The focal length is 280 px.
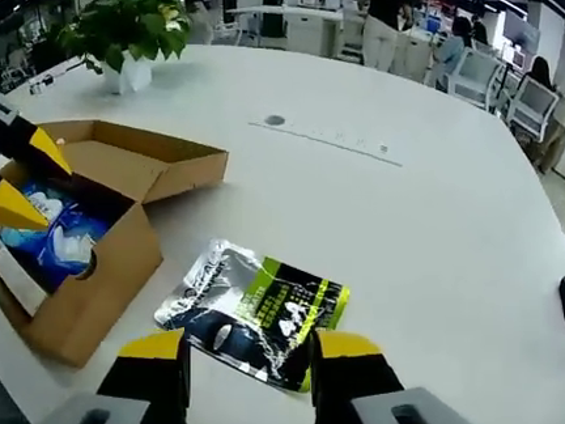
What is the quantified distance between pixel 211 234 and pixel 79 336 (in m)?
0.19

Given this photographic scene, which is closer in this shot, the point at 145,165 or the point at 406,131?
the point at 145,165

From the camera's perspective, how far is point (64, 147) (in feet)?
1.10

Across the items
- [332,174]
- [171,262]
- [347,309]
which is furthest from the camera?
[332,174]

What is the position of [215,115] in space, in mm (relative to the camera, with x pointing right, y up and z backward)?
(-132, 195, -520)

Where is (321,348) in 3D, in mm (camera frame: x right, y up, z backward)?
(15, -49, -90)

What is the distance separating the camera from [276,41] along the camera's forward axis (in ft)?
13.21

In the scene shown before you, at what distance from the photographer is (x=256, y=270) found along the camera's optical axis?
285mm

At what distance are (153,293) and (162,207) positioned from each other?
127 millimetres

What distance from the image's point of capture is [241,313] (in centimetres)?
24.8

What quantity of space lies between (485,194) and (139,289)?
56.8cm

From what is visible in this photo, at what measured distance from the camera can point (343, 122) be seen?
532 millimetres

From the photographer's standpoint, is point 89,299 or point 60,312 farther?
point 89,299

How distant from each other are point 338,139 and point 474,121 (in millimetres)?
547

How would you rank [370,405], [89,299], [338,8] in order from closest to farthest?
[370,405] → [89,299] → [338,8]

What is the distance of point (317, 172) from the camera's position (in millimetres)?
409

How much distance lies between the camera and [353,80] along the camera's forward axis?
73.8cm

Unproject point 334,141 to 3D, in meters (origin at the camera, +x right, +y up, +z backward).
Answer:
(0.093, 0.123, -0.473)

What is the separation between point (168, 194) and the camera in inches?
9.94

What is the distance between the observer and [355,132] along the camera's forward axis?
50.3cm

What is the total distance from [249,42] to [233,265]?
438.2 centimetres

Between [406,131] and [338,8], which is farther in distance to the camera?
[338,8]

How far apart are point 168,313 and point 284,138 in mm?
345
